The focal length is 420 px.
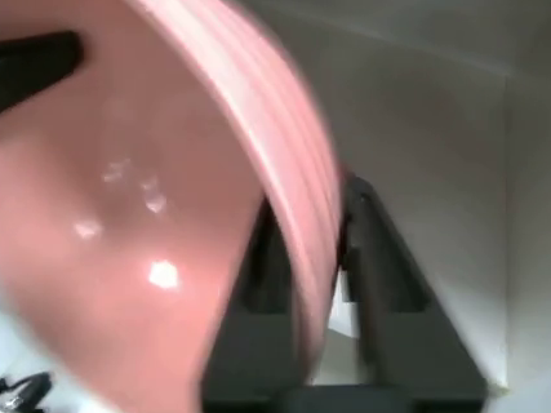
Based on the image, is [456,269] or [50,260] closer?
[50,260]

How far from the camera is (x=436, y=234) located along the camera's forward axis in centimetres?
37.9

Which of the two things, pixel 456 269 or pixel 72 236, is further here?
pixel 456 269

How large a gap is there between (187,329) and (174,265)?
26mm

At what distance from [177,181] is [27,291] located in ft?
0.23

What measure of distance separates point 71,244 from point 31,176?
0.101 ft

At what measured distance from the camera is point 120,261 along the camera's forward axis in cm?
17.5

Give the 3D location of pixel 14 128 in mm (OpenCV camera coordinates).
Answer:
(-96, -29, 156)

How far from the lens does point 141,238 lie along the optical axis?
17.5 centimetres

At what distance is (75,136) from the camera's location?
0.16 metres

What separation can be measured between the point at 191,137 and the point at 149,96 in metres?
0.02

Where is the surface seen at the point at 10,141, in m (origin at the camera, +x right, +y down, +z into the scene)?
(-0.098, -0.024, 0.157)

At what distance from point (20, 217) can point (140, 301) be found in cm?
5.6

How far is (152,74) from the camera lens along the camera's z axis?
0.15 metres

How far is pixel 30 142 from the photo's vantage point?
0.16 meters

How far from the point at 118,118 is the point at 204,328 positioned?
86 millimetres

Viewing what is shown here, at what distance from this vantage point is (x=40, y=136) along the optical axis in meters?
0.16

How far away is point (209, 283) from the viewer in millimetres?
162

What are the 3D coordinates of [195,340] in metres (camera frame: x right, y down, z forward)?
(-0.030, 0.050, 0.159)

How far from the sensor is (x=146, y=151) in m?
0.17
